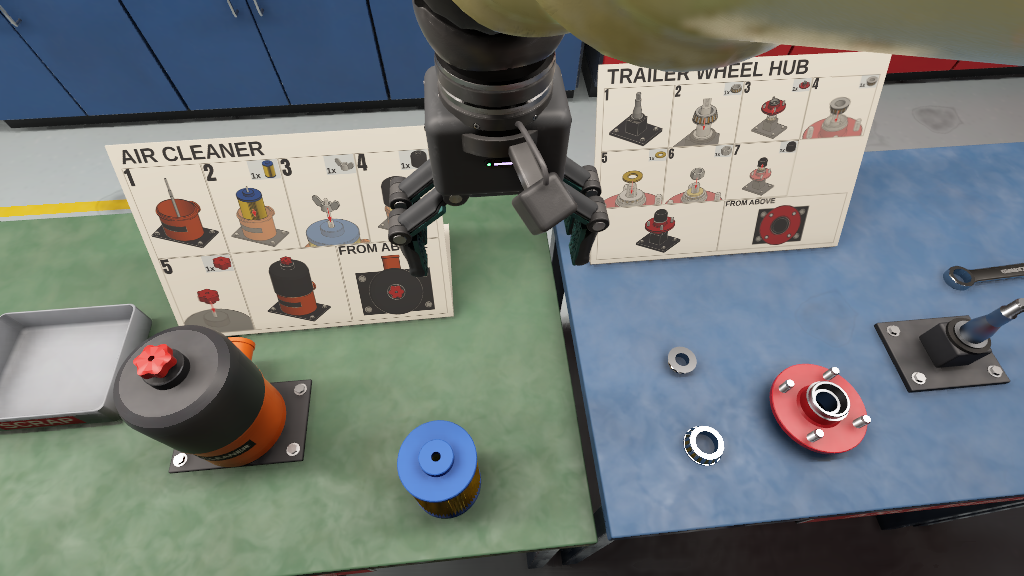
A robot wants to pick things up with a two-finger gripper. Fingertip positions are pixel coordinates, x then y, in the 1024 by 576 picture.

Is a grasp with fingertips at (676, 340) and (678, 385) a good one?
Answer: Yes

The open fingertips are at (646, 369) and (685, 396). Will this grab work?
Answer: No

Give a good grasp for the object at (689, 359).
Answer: [[661, 349], [699, 376]]

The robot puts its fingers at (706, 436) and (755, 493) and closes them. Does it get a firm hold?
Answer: No

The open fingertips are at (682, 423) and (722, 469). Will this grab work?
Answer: Yes

